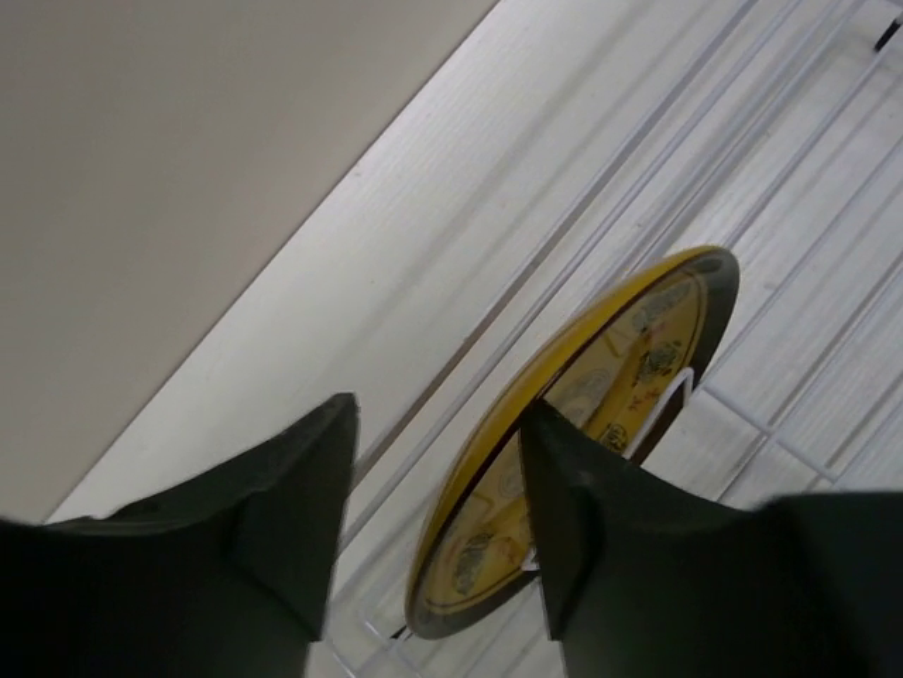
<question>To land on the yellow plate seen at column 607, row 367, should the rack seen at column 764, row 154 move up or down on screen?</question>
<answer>down</answer>
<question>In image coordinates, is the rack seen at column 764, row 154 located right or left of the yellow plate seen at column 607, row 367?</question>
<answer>right</answer>
